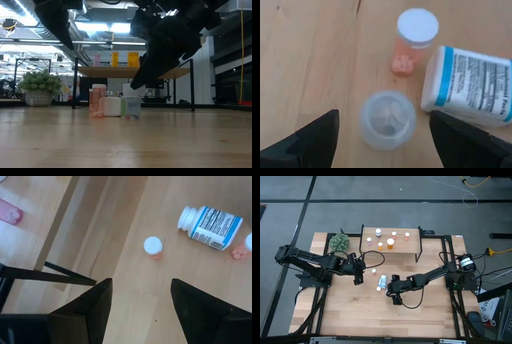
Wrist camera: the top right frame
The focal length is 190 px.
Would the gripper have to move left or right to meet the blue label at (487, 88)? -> right
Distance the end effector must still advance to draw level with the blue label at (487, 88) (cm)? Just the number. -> 2.5
